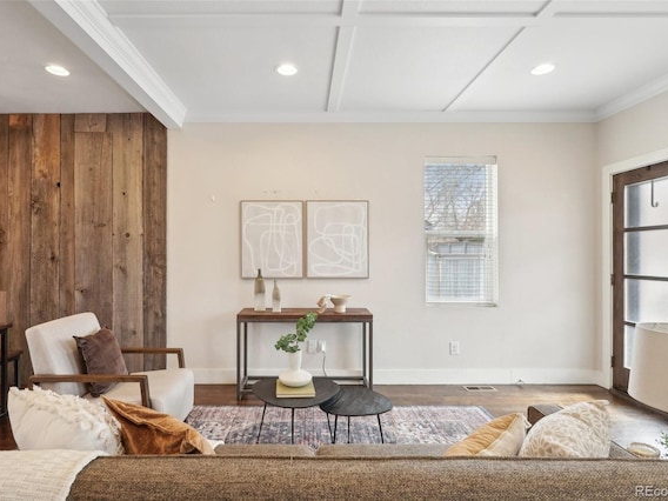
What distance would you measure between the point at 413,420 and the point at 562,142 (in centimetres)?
294

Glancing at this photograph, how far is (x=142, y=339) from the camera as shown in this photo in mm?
3498

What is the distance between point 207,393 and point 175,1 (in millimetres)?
2945

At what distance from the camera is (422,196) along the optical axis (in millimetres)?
3583

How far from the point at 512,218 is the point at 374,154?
1.47m

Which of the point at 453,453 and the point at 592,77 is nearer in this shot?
the point at 453,453

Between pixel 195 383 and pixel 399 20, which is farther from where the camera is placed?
pixel 195 383

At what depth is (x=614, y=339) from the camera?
3.39 metres

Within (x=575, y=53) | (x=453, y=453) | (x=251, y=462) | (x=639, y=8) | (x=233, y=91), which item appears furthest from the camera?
(x=233, y=91)

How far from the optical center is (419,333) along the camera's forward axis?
3.58 m

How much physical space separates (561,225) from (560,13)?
6.86 feet

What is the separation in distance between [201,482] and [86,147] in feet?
12.1

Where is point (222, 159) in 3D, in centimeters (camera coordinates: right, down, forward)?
(-107, -88, 358)

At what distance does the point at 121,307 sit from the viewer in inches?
137

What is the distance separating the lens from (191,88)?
302 centimetres

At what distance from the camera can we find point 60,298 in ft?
11.5

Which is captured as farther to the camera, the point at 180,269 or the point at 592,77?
the point at 180,269

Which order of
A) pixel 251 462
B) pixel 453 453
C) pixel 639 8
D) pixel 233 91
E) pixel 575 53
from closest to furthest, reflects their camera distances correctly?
pixel 251 462 < pixel 453 453 < pixel 639 8 < pixel 575 53 < pixel 233 91

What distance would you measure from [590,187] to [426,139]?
165cm

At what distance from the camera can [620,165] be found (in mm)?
3253

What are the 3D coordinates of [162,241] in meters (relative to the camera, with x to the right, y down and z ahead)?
(-1.62, -0.08, 3.52)

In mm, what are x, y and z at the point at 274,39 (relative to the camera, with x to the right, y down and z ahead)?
(-367, -1305, 2292)

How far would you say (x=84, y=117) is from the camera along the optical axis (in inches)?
137
